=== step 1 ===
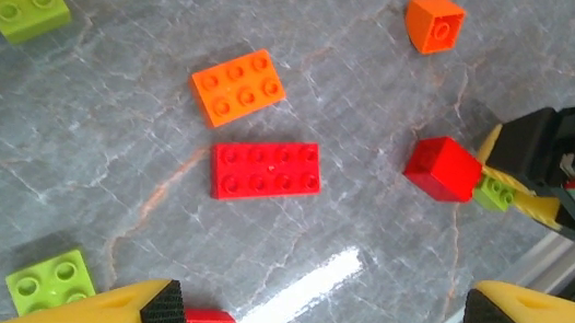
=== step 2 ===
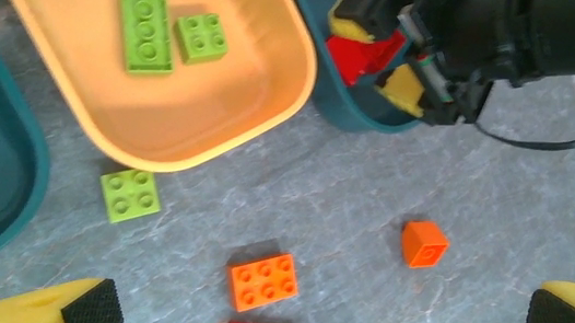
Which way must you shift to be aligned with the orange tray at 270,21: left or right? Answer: Easy: left.
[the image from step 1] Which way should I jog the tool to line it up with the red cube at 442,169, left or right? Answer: The answer is right.
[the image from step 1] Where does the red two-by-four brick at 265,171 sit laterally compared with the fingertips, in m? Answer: Best guess: 0.035 m left.
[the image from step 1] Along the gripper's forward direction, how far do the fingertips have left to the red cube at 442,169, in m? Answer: 0.189 m.
